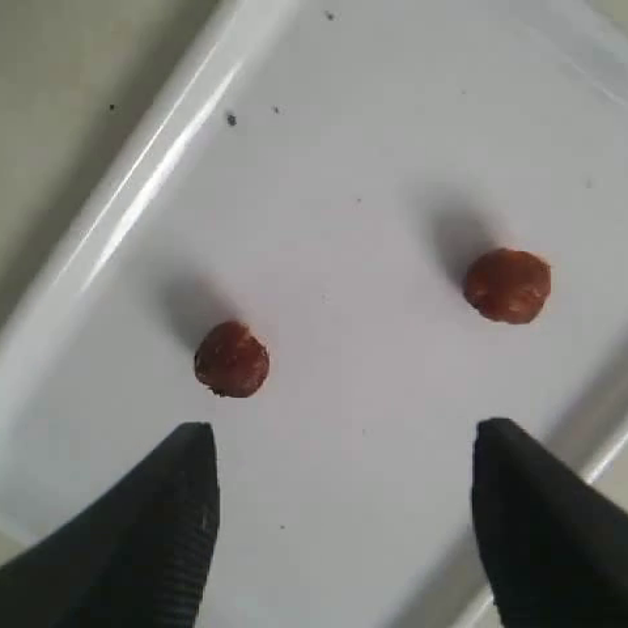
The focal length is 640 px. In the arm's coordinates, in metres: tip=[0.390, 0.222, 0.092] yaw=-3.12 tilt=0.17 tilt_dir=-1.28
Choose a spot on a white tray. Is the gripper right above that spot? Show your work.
White tray: at (441, 130)
Going straight down, the gripper lands at: (353, 323)
Error right in the image ≈ 0.027 m
Error up in the image ≈ 0.067 m
Image right, in the arm's axes = (cos(yaw), sin(yaw)) = (cos(-3.12), sin(-3.12)) = (-1.000, -0.022)
Image up, in the arm's axes = (-sin(yaw), cos(yaw)) = (0.022, -1.000)
Move = error right · image right + error up · image up = 0.027 · (-1.000, -0.022) + 0.067 · (0.022, -1.000) = (-0.026, -0.068) m
Target = tip + move = (0.390, 0.222) + (-0.026, -0.068) = (0.364, 0.154) m
Length of the move = √((-0.026)² + (-0.068)²) = 0.073 m
Lined up (within 0.02 m)? 0.073 ≥ 0.02, so no
